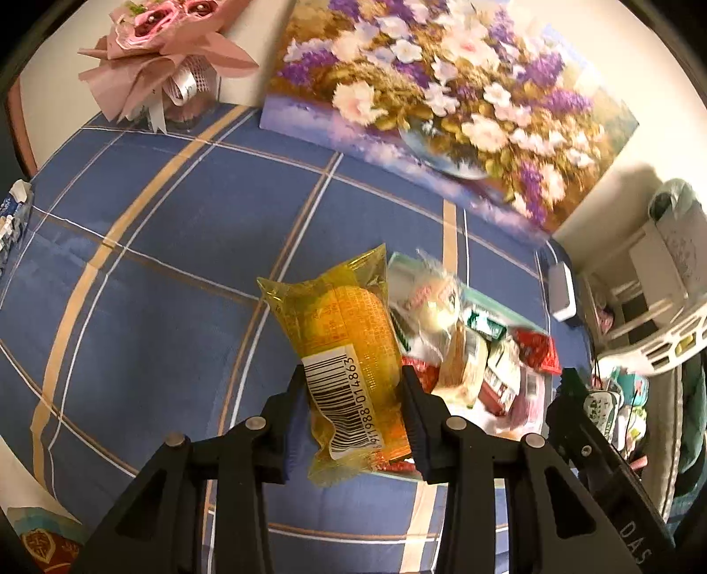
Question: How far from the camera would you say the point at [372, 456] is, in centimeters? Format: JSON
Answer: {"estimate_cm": 11.0}

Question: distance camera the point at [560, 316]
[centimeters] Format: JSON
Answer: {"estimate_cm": 40.4}

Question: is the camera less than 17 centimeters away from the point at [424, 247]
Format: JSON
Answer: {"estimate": false}

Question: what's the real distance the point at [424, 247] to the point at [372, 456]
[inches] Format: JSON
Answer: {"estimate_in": 12.2}

